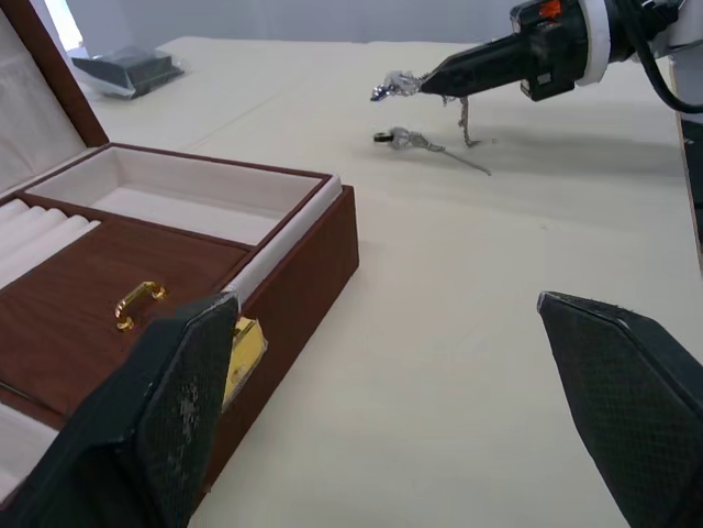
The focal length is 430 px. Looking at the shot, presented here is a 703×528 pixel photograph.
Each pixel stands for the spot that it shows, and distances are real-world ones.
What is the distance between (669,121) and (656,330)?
1.246 ft

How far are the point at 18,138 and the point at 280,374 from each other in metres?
0.210

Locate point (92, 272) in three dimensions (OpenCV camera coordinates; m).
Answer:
(-0.097, 0.004, 0.163)

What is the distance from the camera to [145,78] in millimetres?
564

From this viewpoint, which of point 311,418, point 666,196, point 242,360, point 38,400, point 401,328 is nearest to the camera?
point 38,400

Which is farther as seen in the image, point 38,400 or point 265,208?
point 265,208

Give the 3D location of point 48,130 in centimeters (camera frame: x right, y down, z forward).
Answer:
(-18.3, -8.0, 26.2)

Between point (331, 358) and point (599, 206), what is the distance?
0.197m

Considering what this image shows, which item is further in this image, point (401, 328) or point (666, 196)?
point (666, 196)

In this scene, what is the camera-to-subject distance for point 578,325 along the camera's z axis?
0.083 metres

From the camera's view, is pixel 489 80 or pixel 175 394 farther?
pixel 489 80

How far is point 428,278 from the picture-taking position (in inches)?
9.17

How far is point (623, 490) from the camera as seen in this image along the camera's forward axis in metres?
0.072

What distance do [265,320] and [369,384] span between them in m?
0.053

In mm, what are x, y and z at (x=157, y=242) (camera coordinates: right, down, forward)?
(-77, -8, 174)

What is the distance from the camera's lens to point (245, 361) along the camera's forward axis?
0.149 meters

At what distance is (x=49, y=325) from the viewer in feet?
0.465

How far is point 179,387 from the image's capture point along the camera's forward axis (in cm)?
6.8

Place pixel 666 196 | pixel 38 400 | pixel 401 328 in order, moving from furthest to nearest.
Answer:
pixel 666 196
pixel 401 328
pixel 38 400

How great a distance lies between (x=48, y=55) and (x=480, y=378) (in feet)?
0.966

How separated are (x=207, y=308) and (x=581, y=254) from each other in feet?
0.716

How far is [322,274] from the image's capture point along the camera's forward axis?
0.205 meters

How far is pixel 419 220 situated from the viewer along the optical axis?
0.907 ft
